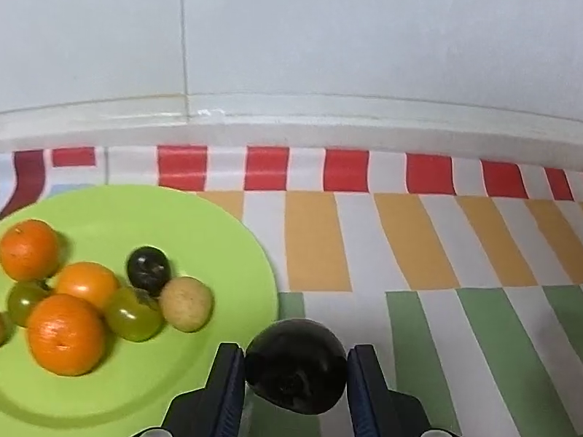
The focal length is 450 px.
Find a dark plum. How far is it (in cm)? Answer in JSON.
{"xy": [296, 376], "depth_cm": 11.8}
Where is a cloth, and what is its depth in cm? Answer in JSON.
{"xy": [446, 258], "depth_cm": 29.6}
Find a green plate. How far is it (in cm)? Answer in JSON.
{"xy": [23, 418], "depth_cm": 17.6}
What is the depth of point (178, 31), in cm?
30.6
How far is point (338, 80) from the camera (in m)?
0.34
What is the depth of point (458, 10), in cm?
30.8
